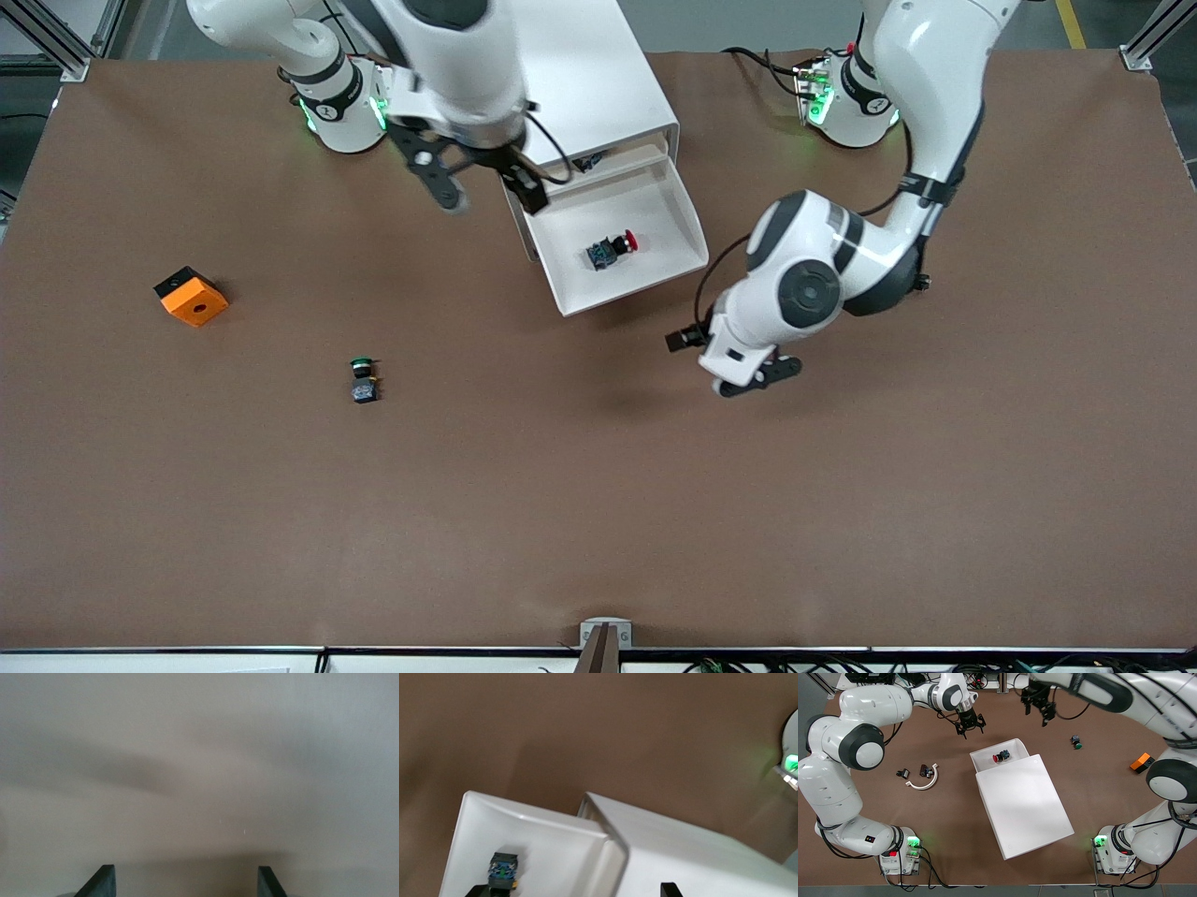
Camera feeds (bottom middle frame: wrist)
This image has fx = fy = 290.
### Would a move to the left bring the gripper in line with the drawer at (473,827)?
Yes

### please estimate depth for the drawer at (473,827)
14.8 in

